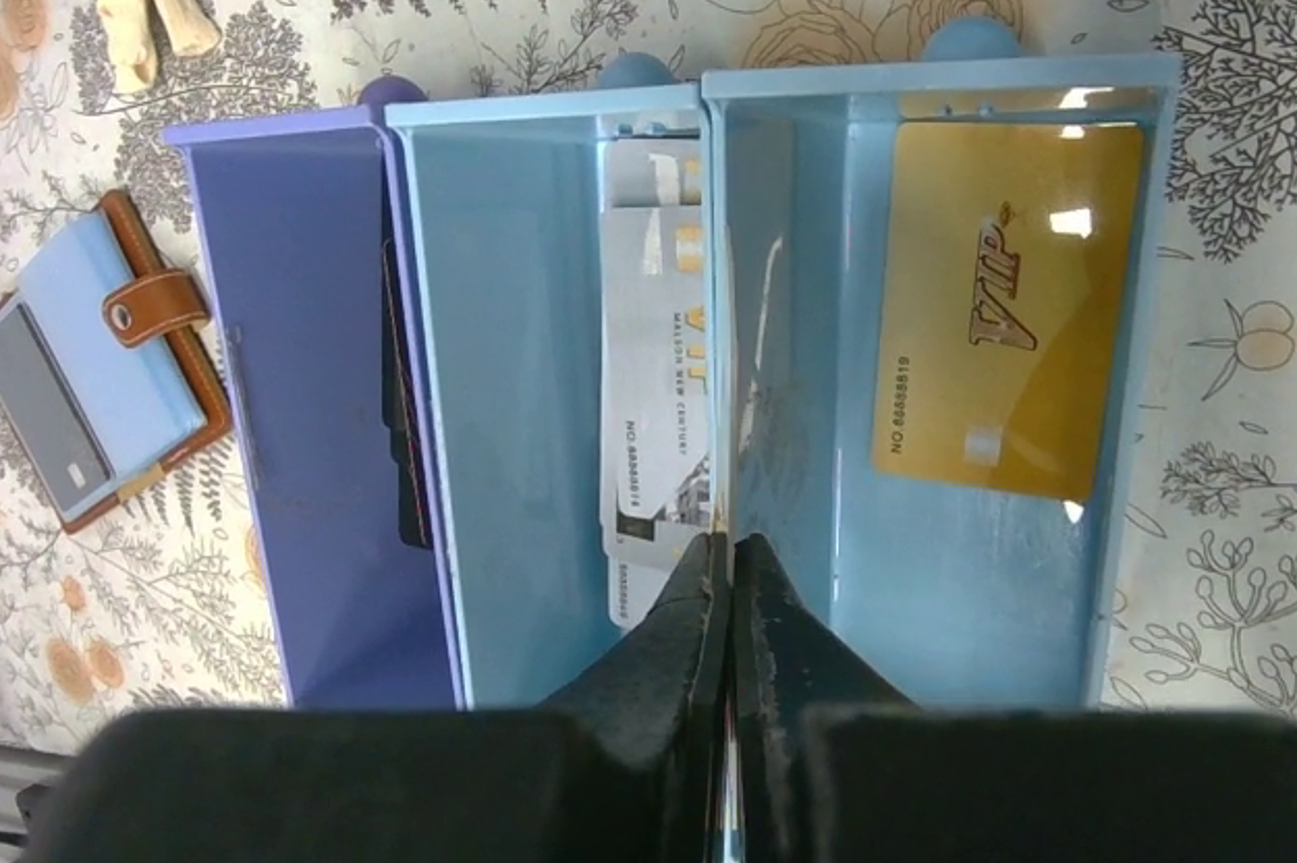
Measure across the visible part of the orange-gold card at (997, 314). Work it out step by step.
True size ≈ 8.5 cm
Opposite edges: (976, 483), (1022, 125)
Apparent size = √((1022 - 976)² + (483 - 125)²) = 361 px
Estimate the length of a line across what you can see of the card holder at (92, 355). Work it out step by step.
True size ≈ 10.4 cm
Opposite edges: (35, 256), (171, 469)
Apparent size = √((171 - 35)² + (469 - 256)²) = 253 px
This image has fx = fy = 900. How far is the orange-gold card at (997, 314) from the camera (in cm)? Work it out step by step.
Distance from the camera = focal length × true size / apparent size = 900 × 8.5 / 361 = 21.2 cm
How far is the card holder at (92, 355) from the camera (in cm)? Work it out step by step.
Distance from the camera = focal length × true size / apparent size = 900 × 10.4 / 253 = 37.0 cm
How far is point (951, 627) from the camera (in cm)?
23.8
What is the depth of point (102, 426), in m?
0.38
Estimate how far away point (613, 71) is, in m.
0.20
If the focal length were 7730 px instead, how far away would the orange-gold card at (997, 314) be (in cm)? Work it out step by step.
Distance from the camera = focal length × true size / apparent size = 7730 × 8.5 / 361 = 182.0 cm
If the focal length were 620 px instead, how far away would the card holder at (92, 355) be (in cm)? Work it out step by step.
Distance from the camera = focal length × true size / apparent size = 620 × 10.4 / 253 = 25.5 cm
